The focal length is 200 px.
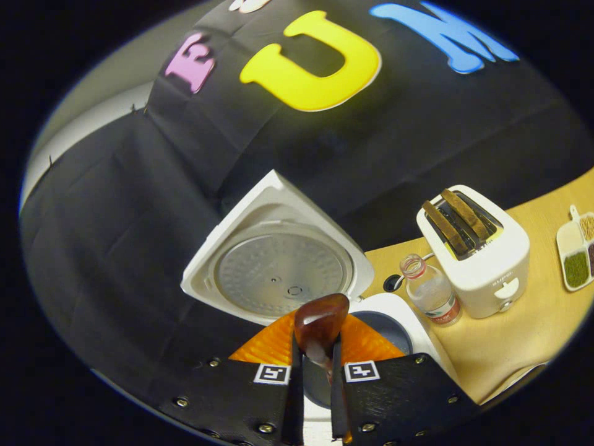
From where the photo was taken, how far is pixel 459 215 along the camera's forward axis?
210 millimetres

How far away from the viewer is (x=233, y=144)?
1.784 feet

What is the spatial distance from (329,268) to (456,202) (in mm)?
205

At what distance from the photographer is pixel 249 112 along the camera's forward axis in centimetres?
45.7

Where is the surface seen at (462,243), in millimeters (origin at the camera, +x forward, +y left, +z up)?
(196, -219, -31)

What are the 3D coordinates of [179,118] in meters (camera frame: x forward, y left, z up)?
(0.551, 0.455, 0.446)

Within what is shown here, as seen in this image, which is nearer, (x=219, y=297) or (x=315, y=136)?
(x=219, y=297)

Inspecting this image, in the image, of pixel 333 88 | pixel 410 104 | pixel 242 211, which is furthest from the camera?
pixel 333 88

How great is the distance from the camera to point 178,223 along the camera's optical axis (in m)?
0.654

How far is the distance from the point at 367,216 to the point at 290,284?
1.196 feet

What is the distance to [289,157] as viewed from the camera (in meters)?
0.508

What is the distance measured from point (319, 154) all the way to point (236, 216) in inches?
14.17

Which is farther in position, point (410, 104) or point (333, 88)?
point (333, 88)

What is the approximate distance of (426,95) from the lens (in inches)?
10.23

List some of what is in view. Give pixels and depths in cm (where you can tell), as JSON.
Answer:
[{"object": "rice cooker", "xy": [393, 325], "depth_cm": 21.1}, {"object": "clear plastic bottle", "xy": [431, 291]}, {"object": "white toaster", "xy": [482, 260], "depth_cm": 15.7}, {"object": "wooden spoon", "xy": [320, 325], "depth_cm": 8.3}]

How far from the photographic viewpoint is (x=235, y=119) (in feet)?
1.599

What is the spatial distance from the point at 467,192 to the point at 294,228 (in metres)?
0.308

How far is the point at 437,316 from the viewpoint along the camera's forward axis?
0.217 meters
